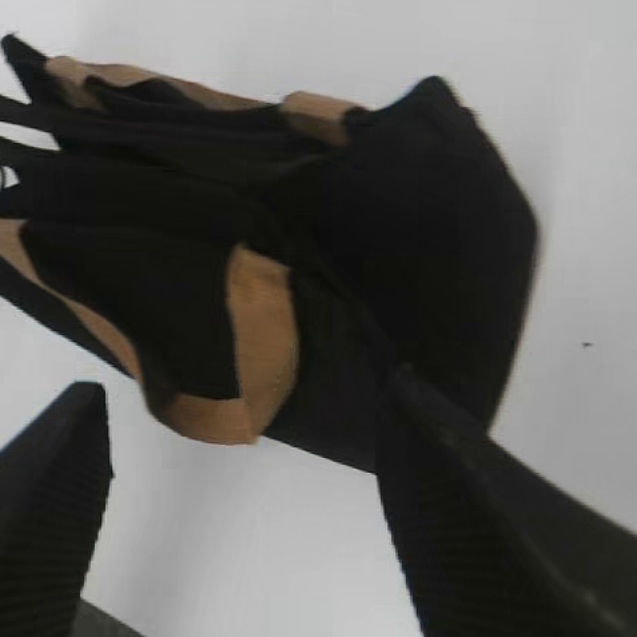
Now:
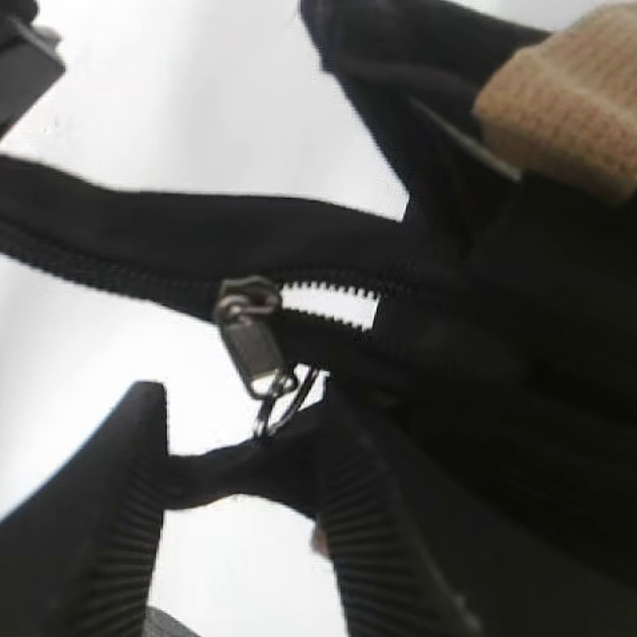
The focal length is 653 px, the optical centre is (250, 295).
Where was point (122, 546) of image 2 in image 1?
on the gripper
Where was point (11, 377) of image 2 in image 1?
out of view
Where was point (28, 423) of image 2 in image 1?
out of view
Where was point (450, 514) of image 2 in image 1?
on the gripper
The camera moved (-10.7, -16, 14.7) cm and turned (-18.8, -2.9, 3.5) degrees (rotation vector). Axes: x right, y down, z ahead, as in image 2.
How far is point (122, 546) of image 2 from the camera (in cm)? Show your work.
Match in image 1: it moves with the camera, so can't triangulate
Depth: about 8.3 cm
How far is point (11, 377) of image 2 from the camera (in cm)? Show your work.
Match in image 1: out of view, so can't triangulate
Depth: about 39.8 cm
